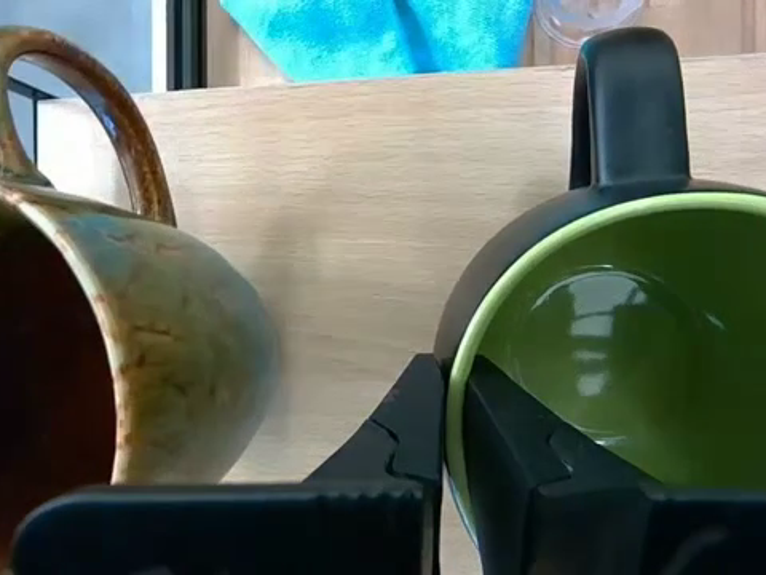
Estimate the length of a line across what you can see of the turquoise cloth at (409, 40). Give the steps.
Real size ≈ 17.2 cm
Endpoints: (254, 40), (522, 40)
Size in the image = 522 − 254 = 268 px
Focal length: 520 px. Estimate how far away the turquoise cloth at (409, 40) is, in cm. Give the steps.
Depth = focal length × real size / size in the image = 520 × 17.2 / 268 = 33.4 cm
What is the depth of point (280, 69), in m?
0.34
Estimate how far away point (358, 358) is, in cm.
20.9
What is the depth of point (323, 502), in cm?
3.5
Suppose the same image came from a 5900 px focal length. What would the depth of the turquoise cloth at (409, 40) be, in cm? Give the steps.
Depth = focal length × real size / size in the image = 5900 × 17.2 / 268 = 378.7 cm
